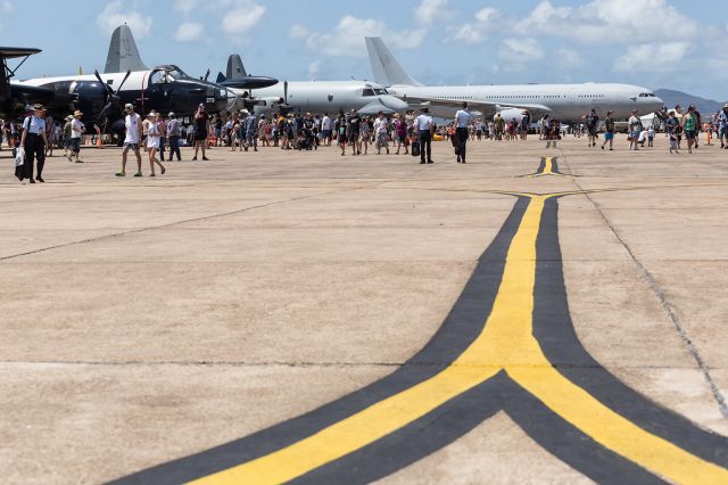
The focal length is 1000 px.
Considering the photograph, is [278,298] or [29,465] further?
[278,298]

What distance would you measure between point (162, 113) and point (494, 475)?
148 feet

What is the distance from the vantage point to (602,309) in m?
6.26

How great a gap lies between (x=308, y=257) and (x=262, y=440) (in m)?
5.03

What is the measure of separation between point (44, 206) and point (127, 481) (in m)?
12.5

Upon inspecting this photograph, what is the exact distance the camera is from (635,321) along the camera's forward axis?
584cm

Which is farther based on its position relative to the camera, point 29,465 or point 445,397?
point 445,397

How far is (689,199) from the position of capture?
14.8 meters

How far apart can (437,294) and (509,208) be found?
701 cm

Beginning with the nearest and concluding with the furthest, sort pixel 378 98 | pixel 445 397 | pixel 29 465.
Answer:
1. pixel 29 465
2. pixel 445 397
3. pixel 378 98

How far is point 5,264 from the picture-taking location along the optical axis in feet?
27.9

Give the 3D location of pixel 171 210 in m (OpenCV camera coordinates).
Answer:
(-2.76, -0.46, 14.27)

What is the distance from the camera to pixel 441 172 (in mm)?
24484

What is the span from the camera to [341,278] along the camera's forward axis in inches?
299

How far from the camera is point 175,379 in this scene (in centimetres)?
467

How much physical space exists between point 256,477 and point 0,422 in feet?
4.18

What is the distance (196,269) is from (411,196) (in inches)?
336

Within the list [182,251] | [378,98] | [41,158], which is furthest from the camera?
[378,98]

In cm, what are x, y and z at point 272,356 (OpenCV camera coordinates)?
(-47, 59, 512)

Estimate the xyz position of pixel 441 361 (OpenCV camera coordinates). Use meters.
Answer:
(0.39, 0.60, 5.00)

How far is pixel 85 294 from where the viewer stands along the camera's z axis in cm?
700

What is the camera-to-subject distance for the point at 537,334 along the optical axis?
5.61 metres

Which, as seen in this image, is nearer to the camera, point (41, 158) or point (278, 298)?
point (278, 298)
